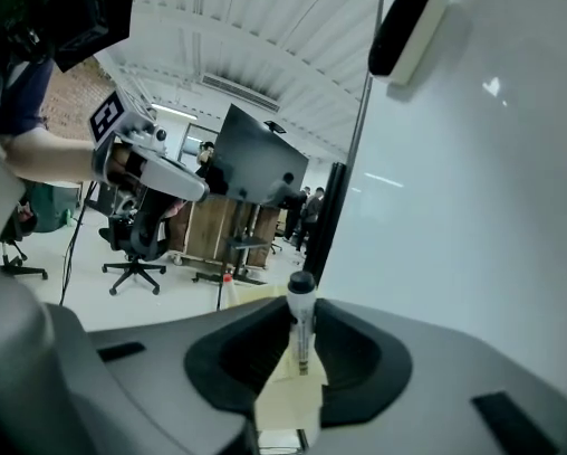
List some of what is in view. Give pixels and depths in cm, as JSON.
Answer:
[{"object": "whiteboard marker", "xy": [301, 323], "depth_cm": 8.9}]

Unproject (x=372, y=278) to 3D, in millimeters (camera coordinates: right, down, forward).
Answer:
(66, 40, 114)

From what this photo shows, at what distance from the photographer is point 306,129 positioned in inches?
143.62

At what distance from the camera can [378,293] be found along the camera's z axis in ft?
0.345

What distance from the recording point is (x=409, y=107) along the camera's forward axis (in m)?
0.094

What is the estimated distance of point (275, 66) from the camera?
1.823 meters

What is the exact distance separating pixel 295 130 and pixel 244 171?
291.1cm

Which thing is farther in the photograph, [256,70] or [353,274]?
[256,70]

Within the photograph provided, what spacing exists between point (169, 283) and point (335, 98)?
3147 mm

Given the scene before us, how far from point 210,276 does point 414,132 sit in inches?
79.08

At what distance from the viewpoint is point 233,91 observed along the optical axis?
7.347 ft

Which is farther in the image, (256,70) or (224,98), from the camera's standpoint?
(224,98)

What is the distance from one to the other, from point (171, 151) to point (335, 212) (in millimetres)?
5078

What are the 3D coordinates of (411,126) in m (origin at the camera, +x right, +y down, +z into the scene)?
(0.097, -0.076, 0.093)

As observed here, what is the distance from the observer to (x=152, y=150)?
0.187m

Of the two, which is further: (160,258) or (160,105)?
(160,105)

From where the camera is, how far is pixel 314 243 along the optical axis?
0.700 feet

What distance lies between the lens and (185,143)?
3.846 m
